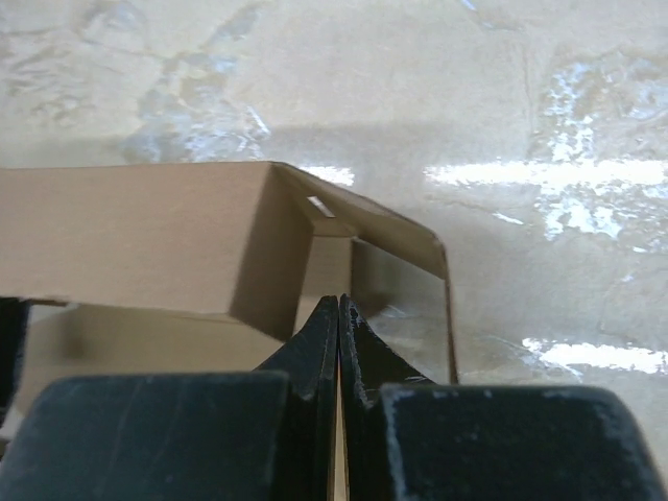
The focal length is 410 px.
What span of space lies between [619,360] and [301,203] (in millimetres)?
152

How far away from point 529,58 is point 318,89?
0.10 metres

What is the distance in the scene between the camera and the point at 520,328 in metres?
0.19

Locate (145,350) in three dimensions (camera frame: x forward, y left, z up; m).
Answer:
(0.236, 0.114, -0.054)

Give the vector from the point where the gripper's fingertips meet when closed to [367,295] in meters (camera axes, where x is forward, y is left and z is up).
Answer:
(0.058, -0.014, -0.002)

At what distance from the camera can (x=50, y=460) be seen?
0.03 m

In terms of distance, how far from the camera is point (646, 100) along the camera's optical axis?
0.17m

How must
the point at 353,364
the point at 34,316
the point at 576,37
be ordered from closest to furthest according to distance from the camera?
the point at 353,364 < the point at 576,37 < the point at 34,316

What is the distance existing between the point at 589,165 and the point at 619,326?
0.07m

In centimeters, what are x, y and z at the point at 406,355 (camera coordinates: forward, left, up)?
(20.4, -3.2, -4.9)

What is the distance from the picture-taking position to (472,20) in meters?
0.18

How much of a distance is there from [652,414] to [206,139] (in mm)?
254

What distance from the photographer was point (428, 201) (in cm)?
19.5

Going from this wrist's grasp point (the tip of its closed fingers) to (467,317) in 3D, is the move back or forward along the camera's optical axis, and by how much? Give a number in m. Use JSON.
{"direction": "forward", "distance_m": 0.045}

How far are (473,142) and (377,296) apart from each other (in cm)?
8.6

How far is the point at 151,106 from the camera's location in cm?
23.7

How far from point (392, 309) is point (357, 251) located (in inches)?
1.34

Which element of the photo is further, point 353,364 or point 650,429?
point 650,429

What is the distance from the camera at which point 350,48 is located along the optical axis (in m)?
0.20

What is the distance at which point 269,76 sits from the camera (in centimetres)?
21.4

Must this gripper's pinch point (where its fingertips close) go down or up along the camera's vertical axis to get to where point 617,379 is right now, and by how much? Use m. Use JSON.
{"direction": "down", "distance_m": 0.036}

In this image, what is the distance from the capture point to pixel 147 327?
239 millimetres

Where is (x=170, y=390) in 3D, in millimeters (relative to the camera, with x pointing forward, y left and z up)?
(33, 14, -11)

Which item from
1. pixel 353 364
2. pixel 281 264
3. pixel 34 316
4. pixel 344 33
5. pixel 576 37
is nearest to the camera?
pixel 353 364

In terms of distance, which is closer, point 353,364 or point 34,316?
point 353,364

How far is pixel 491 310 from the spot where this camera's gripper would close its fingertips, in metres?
0.08

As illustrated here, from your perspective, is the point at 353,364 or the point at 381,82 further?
the point at 381,82
